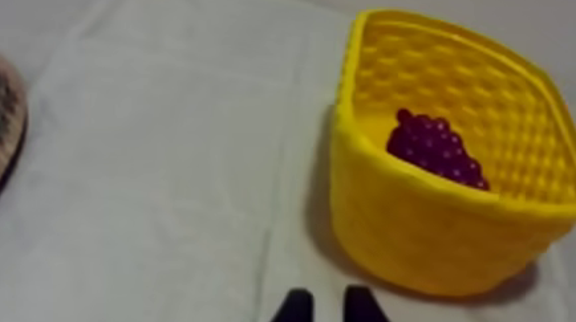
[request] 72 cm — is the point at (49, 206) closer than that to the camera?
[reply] yes
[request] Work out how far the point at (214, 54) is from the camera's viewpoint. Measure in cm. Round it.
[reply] 52
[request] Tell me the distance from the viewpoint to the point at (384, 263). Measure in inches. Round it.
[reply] 13
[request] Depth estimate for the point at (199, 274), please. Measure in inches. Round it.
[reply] 13
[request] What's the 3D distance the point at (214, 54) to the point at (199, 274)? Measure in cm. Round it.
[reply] 27
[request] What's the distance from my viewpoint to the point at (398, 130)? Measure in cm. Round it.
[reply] 43
